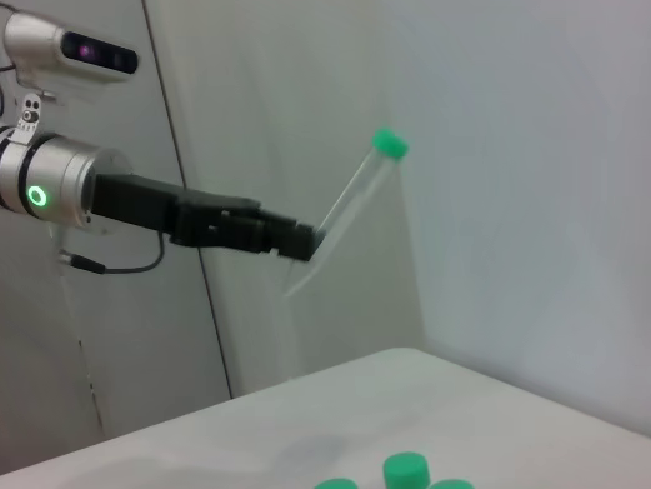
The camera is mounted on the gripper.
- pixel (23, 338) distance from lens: 1725mm
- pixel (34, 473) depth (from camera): 677mm
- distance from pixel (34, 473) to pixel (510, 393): 435mm
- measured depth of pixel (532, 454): 578mm
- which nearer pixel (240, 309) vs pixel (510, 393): Pixel (510, 393)
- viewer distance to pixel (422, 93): 757mm
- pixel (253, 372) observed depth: 1709mm
